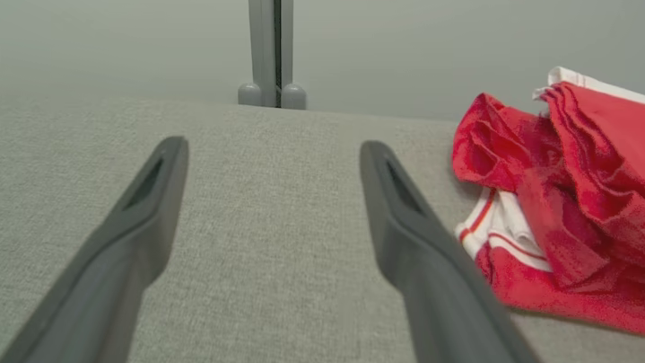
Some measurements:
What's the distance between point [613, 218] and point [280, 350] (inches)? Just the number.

6.1

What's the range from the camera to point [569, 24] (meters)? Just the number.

0.572

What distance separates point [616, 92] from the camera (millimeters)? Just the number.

299

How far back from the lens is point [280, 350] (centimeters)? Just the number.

20.4

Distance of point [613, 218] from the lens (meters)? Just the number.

0.198

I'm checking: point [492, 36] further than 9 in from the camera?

Yes

